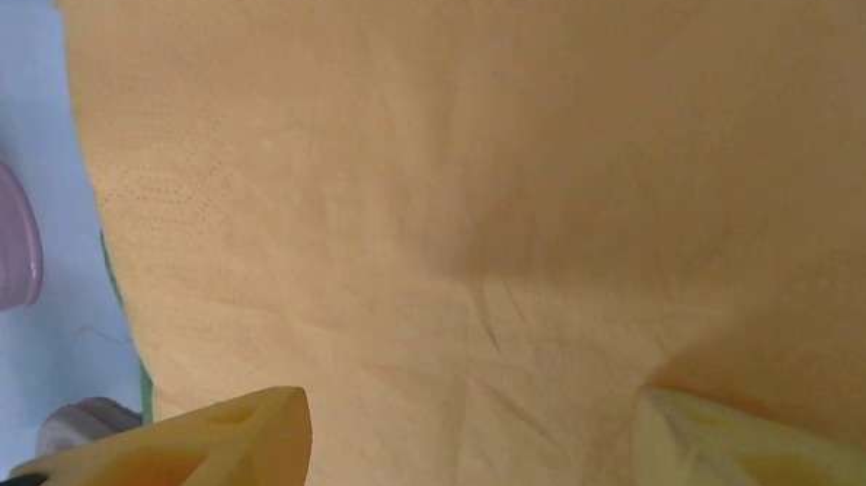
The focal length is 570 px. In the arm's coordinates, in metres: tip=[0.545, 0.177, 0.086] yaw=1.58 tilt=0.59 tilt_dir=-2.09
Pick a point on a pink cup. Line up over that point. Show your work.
Pink cup: at (21, 248)
Spot straight below the gripper: (503, 386)
Error right in the image ≈ -0.318 m
Error up in the image ≈ -0.026 m (as if seen from straight overhead; perspective puts the point's pixel above the landing spot)
Image right, in the arm's axes = (cos(yaw), sin(yaw)) = (cos(1.58), sin(1.58)) = (-0.009, 1.000)
Image up, in the arm's axes = (-sin(yaw), cos(yaw)) = (-1.000, -0.009)
Move = error right × image right + error up × image up = -0.318 × (-0.009, 1.000) + (-0.026) × (-1.000, -0.009) = (0.029, -0.318) m
Goal = tip + move = (0.545, 0.177) + (0.029, -0.318) = (0.574, -0.141) m
Distance to move = √(0.029² + (-0.318)²) = 0.319 m
Lined up before the move (within 0.02 m)? 0.319 ≥ 0.02, so no
